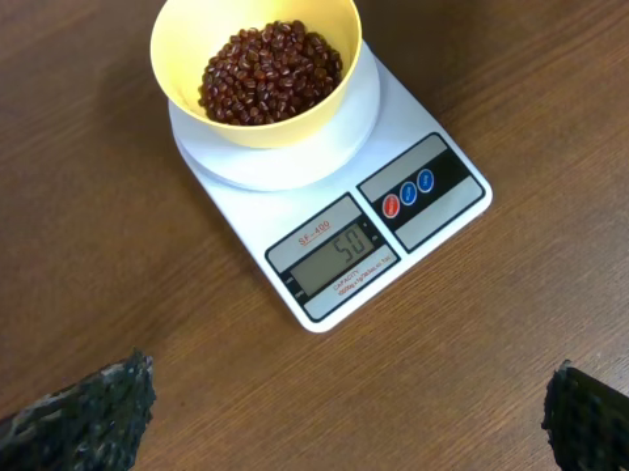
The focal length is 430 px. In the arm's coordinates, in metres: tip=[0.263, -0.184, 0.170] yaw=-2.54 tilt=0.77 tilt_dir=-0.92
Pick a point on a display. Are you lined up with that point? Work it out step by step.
Display: pixel (347, 247)
Going straight down, the gripper lands at: (368, 380)
Error right in the image ≈ -0.013 m
Error up in the image ≈ 0.080 m
Image right, in the arm's axes = (cos(yaw), sin(yaw)) = (cos(-2.54), sin(-2.54)) = (-0.824, -0.566)
Image up, in the arm's axes = (-sin(yaw), cos(yaw)) = (0.566, -0.824)
Move = error right × image right + error up × image up = -0.013 × (-0.824, -0.566) + 0.080 × (0.566, -0.824) = (0.056, -0.059) m
New position = tip + move = (0.263, -0.184) + (0.056, -0.059) = (0.319, -0.243) m
Distance to move = √(0.056² + (-0.059)²) = 0.081 m
Lined up (within 0.02 m)? 0.081 ≥ 0.02, so no
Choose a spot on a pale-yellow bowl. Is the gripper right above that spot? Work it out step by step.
Pale-yellow bowl: pixel (195, 24)
Going straight down, the gripper lands at: (368, 380)
Error right in the image ≈ -0.106 m
Error up in the image ≈ 0.213 m
Image right, in the arm's axes = (cos(yaw), sin(yaw)) = (cos(-2.54), sin(-2.54)) = (-0.824, -0.566)
Image up, in the arm's axes = (-sin(yaw), cos(yaw)) = (0.566, -0.824)
Move = error right × image right + error up × image up = -0.106 × (-0.824, -0.566) + 0.213 × (0.566, -0.824) = (0.208, -0.116) m
New position = tip + move = (0.263, -0.184) + (0.208, -0.116) = (0.471, -0.300) m
Distance to move = √(0.208² + (-0.116)²) = 0.238 m
Lined up (within 0.02 m)? 0.238 ≥ 0.02, so no
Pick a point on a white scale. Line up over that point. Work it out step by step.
White scale: pixel (345, 203)
Going straight down, the gripper lands at: (368, 380)
Error right in the image ≈ -0.015 m
Error up in the image ≈ 0.109 m
Image right, in the arm's axes = (cos(yaw), sin(yaw)) = (cos(-2.54), sin(-2.54)) = (-0.824, -0.566)
Image up, in the arm's axes = (-sin(yaw), cos(yaw)) = (0.566, -0.824)
Move = error right × image right + error up × image up = -0.015 × (-0.824, -0.566) + 0.109 × (0.566, -0.824) = (0.074, -0.081) m
New position = tip + move = (0.263, -0.184) + (0.074, -0.081) = (0.337, -0.265) m
Distance to move = √(0.074² + (-0.081)²) = 0.110 m
Lined up to begin with (within 0.02 m)? 0.110 ≥ 0.02, so no
